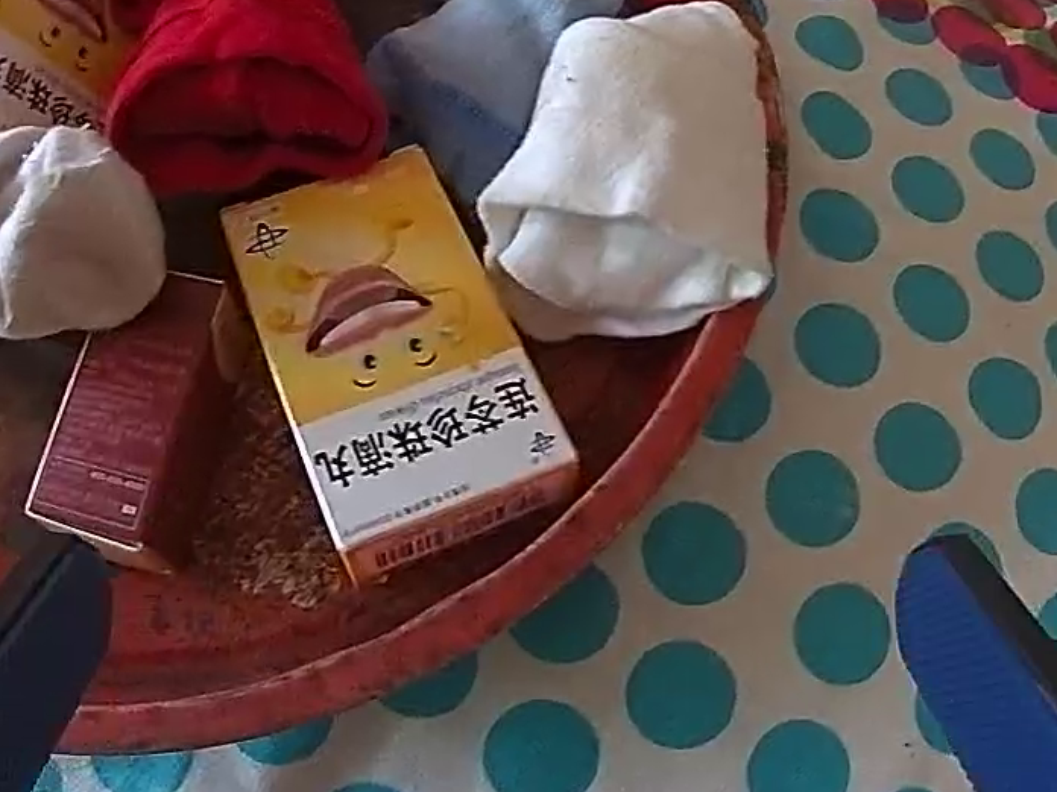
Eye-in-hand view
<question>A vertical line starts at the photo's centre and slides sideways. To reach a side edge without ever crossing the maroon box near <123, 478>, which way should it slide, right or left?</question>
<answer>right</answer>
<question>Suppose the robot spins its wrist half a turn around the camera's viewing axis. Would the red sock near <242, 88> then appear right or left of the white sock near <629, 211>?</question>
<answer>right</answer>
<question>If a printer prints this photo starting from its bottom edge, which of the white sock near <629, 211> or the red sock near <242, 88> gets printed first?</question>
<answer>the white sock</answer>
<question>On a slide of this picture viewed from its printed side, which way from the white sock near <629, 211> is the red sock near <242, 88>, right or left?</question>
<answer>left</answer>
